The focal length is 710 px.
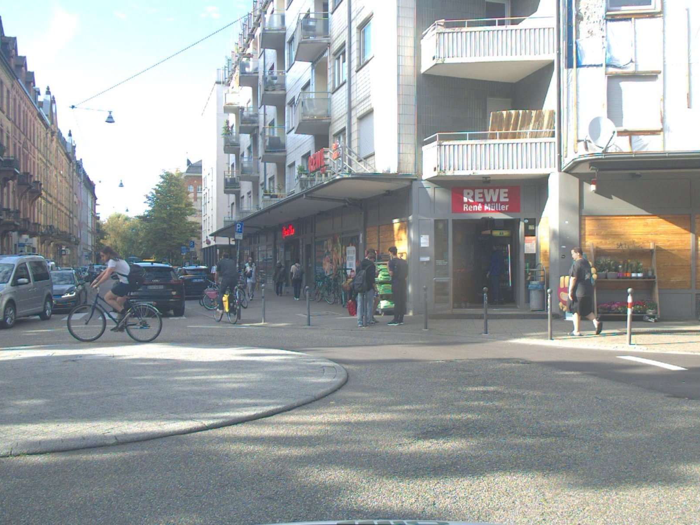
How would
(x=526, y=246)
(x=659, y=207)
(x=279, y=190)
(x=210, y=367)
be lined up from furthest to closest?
(x=279, y=190)
(x=526, y=246)
(x=659, y=207)
(x=210, y=367)

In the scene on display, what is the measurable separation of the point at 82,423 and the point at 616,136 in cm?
1483

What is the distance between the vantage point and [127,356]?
10.5 m

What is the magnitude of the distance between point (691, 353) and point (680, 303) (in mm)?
6157

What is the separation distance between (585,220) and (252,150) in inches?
1133

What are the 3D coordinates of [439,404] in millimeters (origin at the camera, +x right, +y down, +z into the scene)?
(922, 1405, 7321)

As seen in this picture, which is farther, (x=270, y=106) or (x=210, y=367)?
(x=270, y=106)

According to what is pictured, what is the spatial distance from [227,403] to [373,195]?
15320 millimetres

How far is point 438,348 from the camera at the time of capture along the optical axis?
40.5 ft

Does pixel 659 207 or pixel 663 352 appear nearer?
pixel 663 352

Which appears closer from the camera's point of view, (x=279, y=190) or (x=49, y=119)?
(x=279, y=190)

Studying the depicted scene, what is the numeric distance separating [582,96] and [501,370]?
33.4ft

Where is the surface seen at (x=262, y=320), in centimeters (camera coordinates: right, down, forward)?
(-235, 151, 1910)

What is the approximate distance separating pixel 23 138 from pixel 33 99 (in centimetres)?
919

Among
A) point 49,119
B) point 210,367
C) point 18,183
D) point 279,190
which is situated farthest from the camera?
point 49,119

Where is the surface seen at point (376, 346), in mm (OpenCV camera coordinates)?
(454, 1390, 12262)

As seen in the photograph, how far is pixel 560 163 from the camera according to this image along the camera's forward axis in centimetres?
1768

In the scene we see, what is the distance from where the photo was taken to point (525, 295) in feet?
61.1

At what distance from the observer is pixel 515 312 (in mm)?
17586

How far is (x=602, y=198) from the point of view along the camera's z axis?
17372 mm

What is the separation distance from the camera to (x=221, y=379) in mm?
8324

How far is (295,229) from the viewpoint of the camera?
32890 millimetres

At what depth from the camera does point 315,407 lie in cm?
713
